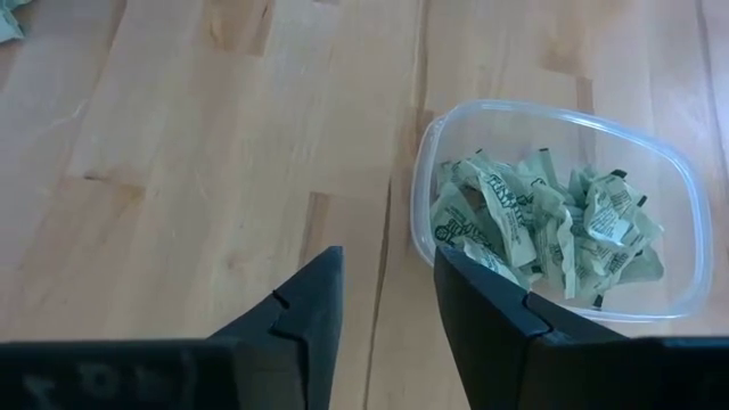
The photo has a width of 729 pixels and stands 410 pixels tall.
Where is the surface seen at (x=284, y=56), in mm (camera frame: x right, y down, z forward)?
(-48, -91, 229)

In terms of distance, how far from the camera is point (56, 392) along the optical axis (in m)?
0.036

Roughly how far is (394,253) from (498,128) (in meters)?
0.105

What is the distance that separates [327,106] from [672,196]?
0.228m

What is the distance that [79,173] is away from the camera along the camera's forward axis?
197 millimetres

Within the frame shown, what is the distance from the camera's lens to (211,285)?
19.1 cm

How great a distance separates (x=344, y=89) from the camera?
0.228 meters

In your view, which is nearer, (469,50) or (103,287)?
(103,287)

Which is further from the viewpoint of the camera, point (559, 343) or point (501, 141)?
point (501, 141)

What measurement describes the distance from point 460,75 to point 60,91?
0.777ft

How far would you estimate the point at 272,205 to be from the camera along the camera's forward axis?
8.08 inches

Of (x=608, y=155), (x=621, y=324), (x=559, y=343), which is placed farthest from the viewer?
(x=608, y=155)

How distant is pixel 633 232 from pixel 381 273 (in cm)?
12.9

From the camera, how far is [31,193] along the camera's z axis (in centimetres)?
19.2

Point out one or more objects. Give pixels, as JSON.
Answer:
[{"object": "clear container", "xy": [672, 171]}]

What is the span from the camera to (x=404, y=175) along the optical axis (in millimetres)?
219

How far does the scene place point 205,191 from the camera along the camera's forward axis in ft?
0.665

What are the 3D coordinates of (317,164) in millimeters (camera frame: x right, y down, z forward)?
(-26, -22, 214)
